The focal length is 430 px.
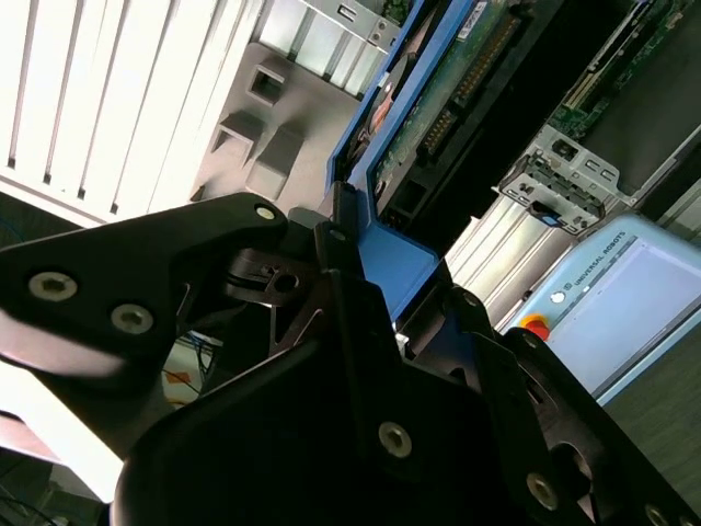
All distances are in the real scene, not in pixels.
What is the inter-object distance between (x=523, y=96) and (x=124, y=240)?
10.4 cm

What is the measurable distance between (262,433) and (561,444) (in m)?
0.078

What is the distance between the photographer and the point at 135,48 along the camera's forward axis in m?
0.435

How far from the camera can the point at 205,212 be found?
10.0 cm

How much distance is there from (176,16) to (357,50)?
0.180m

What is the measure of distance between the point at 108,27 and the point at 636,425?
2354 millimetres

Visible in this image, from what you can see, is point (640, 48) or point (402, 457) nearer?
point (402, 457)

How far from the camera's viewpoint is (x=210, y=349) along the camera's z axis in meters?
1.443

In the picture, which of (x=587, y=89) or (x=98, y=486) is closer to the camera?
(x=98, y=486)

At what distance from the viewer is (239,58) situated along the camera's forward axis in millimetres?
437

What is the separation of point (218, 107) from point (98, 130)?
0.142m

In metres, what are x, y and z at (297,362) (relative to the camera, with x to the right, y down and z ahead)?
(-0.010, 0.019, 0.080)

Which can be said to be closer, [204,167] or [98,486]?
[98,486]

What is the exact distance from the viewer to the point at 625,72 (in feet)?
1.368

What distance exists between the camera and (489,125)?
12.1cm

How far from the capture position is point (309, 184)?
49.2 cm

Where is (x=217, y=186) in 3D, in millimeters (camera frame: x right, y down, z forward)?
(-152, -85, 498)

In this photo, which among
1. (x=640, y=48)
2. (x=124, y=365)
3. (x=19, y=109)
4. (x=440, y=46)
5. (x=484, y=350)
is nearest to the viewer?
(x=124, y=365)

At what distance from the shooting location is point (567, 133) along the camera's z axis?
45.0 cm

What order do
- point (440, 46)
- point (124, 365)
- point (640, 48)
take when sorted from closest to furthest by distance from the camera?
1. point (124, 365)
2. point (440, 46)
3. point (640, 48)

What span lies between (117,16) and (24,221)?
4.492 ft

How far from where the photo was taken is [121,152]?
491 millimetres

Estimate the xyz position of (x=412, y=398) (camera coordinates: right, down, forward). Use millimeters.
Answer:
(11, 24, 76)
